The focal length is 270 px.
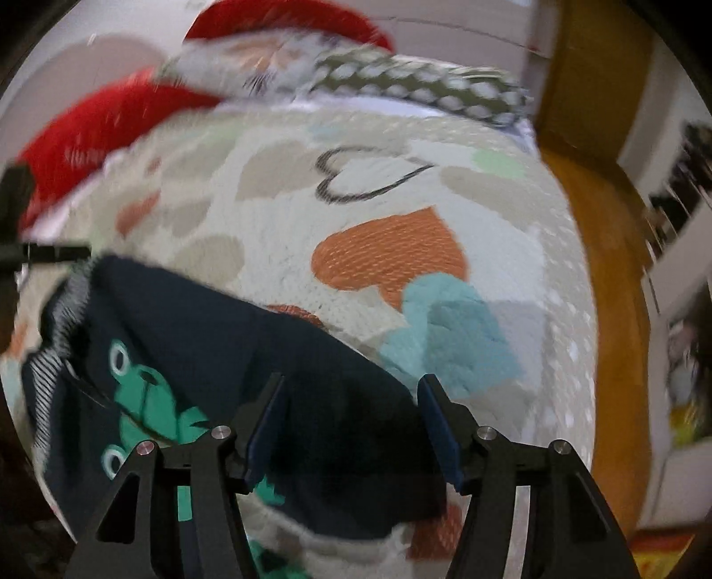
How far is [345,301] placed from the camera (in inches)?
7.27

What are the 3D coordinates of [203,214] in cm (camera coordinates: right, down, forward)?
(-15.8, -9.8, 24.9)

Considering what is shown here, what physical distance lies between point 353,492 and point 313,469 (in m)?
0.02

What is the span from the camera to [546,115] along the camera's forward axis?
4.744 feet

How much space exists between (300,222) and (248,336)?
4.91 inches

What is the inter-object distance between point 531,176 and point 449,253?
222 millimetres

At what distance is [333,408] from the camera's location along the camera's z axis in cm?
12.1

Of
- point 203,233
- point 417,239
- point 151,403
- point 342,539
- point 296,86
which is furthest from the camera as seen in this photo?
point 296,86

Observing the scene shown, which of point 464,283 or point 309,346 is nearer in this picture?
point 309,346

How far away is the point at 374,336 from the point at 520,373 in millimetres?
102

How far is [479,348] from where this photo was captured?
16.1 centimetres

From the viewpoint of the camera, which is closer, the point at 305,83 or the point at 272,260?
the point at 272,260

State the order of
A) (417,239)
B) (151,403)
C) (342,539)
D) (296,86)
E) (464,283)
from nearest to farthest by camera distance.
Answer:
(342,539)
(151,403)
(464,283)
(417,239)
(296,86)

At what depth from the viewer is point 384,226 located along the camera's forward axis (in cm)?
21.6

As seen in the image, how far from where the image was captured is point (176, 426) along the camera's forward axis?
0.13m

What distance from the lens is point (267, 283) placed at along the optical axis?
19.8cm

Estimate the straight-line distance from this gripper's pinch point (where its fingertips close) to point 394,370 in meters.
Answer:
0.04

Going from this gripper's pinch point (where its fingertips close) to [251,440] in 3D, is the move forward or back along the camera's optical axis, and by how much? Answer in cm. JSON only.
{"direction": "back", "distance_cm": 5.7}

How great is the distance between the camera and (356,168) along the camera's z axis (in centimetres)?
26.5

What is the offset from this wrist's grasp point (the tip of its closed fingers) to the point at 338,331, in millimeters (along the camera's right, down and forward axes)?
(-10, -21, 45)

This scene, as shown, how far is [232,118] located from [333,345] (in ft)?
1.68

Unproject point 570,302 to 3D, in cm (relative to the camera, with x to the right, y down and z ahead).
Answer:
(18.7, -0.3, 17.9)

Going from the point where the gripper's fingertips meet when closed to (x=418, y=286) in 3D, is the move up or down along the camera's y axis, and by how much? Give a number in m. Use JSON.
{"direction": "up", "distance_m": 0.050}

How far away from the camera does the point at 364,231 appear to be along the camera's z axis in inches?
8.46

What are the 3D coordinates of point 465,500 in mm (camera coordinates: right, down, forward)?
(66, 113, 119)

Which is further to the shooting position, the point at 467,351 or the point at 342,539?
the point at 467,351

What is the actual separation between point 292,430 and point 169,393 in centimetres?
8.9
